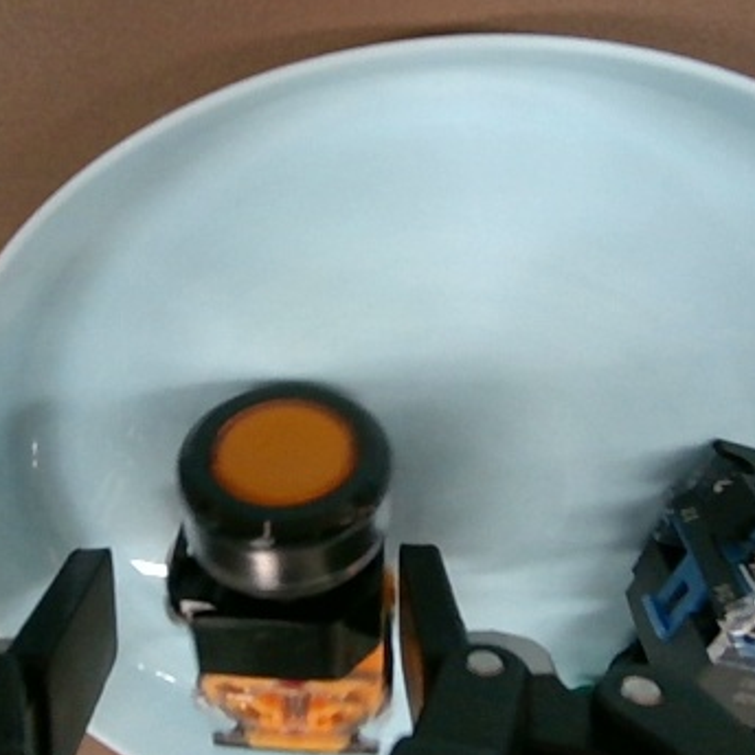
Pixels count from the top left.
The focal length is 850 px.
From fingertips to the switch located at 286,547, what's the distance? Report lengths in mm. 41mm
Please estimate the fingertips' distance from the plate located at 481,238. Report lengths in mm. 82mm
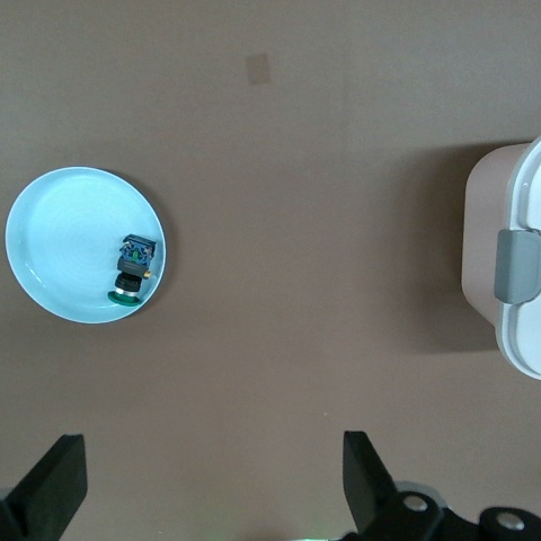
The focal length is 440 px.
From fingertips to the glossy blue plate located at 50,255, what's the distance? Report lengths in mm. 429mm
